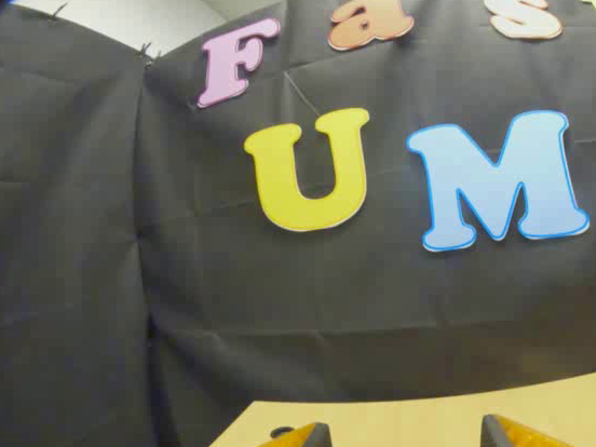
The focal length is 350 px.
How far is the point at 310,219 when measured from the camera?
81.9cm

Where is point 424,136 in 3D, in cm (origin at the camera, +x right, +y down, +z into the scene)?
(27.3, -23.1, 72.4)

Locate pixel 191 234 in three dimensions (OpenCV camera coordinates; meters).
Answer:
(-0.309, 0.028, 0.965)

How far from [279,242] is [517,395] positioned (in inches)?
27.77

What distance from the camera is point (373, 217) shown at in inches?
30.18

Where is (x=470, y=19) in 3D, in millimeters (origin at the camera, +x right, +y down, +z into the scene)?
(390, -646, 693)

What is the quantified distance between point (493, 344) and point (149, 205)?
1070 mm

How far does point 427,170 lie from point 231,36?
83.7 cm

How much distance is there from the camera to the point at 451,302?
0.676 m

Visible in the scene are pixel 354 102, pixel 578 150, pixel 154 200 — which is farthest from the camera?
pixel 154 200

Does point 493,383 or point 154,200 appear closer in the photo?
point 493,383

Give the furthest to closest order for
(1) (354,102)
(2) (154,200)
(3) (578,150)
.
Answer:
(2) (154,200), (1) (354,102), (3) (578,150)

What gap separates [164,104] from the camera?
1.067 m

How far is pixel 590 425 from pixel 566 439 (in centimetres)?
6.7

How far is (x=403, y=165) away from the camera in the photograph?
0.750 meters

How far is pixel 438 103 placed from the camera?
0.718 m

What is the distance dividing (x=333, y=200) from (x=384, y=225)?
0.456 ft

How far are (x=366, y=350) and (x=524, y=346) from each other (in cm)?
37.2

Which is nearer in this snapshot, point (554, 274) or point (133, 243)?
point (554, 274)

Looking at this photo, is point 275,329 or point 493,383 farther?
point 275,329

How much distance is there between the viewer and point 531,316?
601 mm

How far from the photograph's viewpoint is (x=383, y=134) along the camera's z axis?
2.528 ft

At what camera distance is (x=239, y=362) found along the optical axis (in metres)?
0.875
